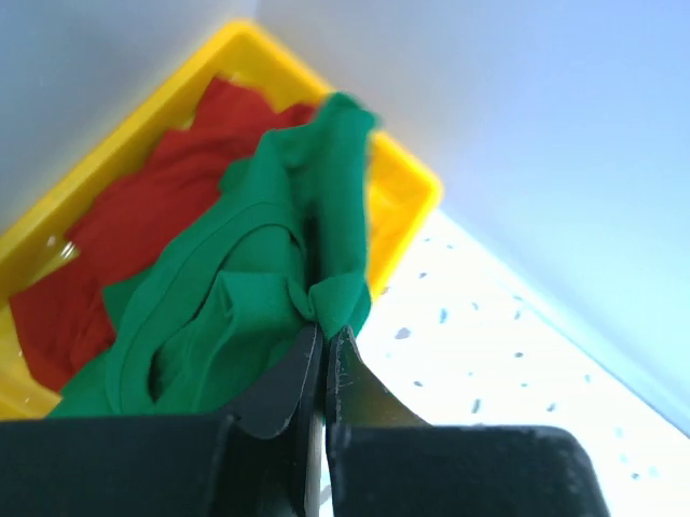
Could you check if the bright green t-shirt at column 243, row 307 is closer to the camera than 20cm? Reply YES or NO. Answer: YES
How far would I have to move to get from the point at column 617, row 46 to the bright green t-shirt at column 243, row 307 in a straight line (cm)? Answer: approx. 27.4cm
Let me know the depth of the red t-shirts at column 140, row 232. In cm, please. Answer: approx. 33.6cm
